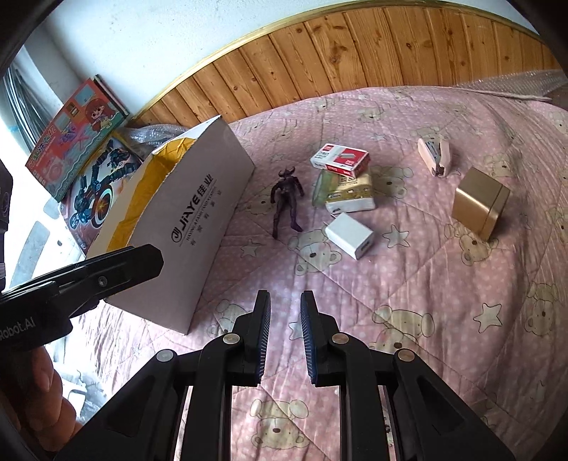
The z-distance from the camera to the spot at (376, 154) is 274 mm.
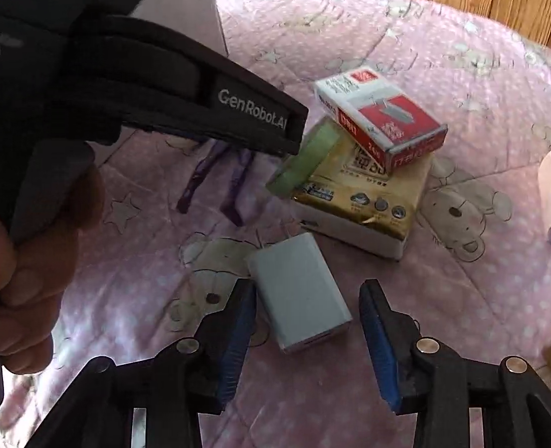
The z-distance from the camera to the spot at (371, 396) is 106 mm.
